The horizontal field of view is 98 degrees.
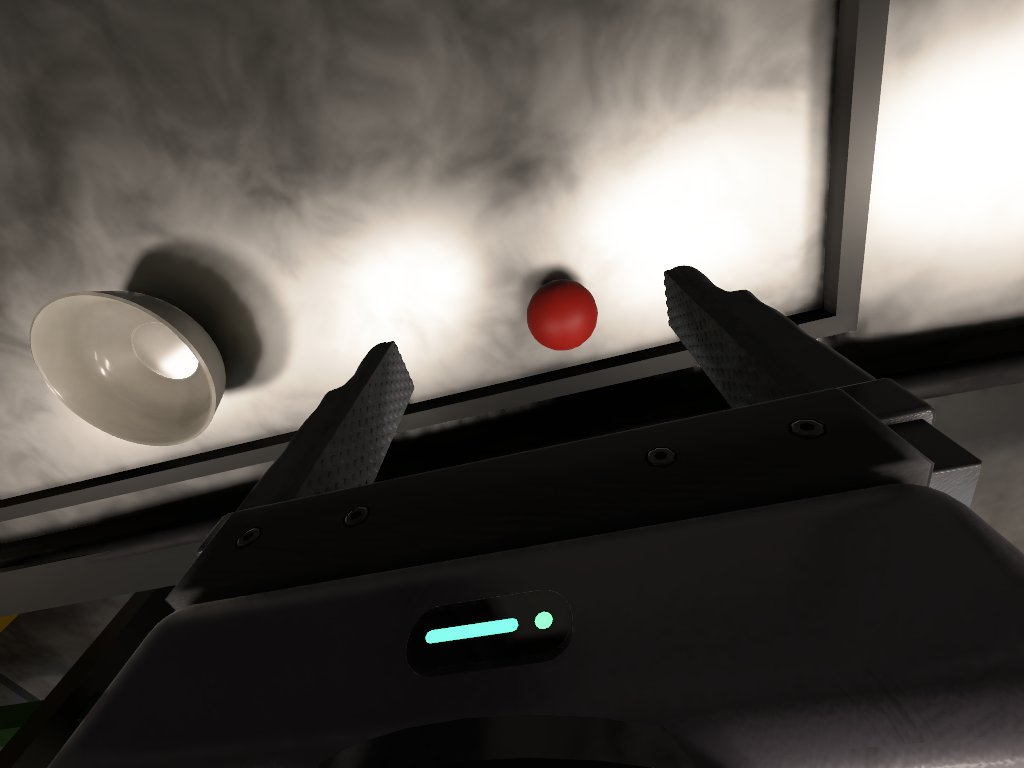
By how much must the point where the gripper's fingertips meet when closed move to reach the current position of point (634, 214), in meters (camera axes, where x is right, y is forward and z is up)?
(0.076, 0.118, 0.094)

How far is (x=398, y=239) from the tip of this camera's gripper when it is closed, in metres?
0.176

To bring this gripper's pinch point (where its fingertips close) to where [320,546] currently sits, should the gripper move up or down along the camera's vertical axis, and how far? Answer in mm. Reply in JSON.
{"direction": "down", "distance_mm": 47}

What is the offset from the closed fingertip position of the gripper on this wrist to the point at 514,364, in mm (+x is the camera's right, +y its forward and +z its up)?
(-5, 176, -5)

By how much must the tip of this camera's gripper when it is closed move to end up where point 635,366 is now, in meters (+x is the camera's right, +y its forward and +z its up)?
(0.087, 0.156, -0.008)

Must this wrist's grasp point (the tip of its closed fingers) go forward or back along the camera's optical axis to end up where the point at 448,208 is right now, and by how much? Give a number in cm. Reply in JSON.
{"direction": "forward", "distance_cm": 11.9}

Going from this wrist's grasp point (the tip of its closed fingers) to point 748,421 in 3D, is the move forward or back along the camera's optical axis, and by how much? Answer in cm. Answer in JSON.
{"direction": "back", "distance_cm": 11.6}

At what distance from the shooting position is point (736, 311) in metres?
0.123

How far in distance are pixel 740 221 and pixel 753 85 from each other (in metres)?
0.078

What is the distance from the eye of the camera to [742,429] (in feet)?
0.222

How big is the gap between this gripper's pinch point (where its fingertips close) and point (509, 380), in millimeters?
185

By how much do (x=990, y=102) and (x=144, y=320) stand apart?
23.64 inches

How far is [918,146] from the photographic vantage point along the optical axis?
0.295 m

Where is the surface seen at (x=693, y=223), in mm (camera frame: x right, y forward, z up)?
(124, 305, 110)

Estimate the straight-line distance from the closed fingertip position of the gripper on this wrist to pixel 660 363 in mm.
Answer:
186

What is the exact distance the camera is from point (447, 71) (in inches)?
10.48

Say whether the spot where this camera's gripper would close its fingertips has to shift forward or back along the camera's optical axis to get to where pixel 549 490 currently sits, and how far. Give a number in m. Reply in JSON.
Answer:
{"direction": "back", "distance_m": 0.117}

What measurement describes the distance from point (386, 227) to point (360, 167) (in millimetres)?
40

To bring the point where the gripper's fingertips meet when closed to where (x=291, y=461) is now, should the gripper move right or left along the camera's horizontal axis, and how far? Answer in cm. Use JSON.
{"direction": "left", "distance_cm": 6.6}

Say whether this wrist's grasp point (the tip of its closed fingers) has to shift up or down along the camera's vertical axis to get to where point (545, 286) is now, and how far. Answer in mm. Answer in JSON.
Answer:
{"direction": "up", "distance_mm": 45}
